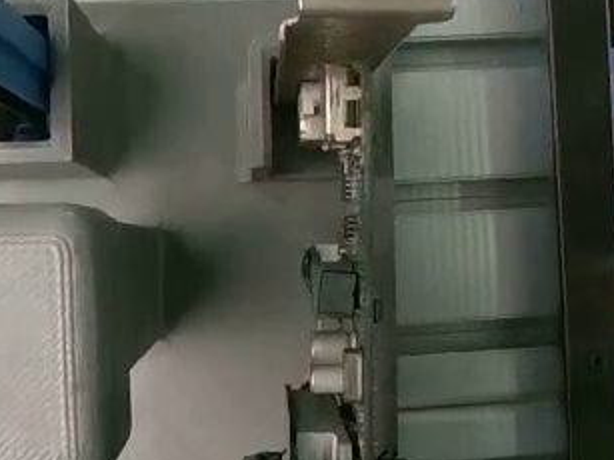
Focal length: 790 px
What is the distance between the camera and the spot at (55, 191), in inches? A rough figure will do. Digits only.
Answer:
8
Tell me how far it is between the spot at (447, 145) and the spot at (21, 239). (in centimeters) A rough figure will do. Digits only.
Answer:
17
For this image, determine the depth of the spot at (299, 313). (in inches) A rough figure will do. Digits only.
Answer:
8
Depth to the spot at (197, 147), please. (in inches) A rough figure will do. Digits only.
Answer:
8
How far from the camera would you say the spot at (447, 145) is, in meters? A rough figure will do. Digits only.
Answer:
0.22
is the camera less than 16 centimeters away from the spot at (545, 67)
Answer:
No
